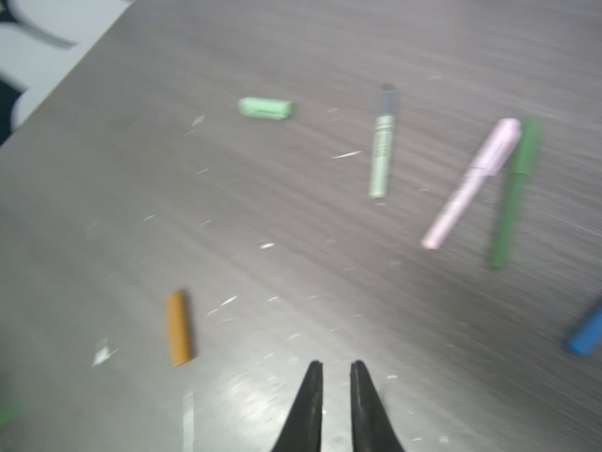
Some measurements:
Query: A curtain drawn sideways across the camera's view hides the pale green pen @ x=386, y=119 sooner than the dark green pen @ x=526, y=153. Was it drawn from the left or right? Answer in JSON.
Result: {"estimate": "left"}
Query: If you rotated the image a full 360 degrees, which side of the pale green pen @ x=386, y=119 would the dark green pen @ x=526, y=153 be on, right or left? Answer in JSON.
Result: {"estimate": "right"}
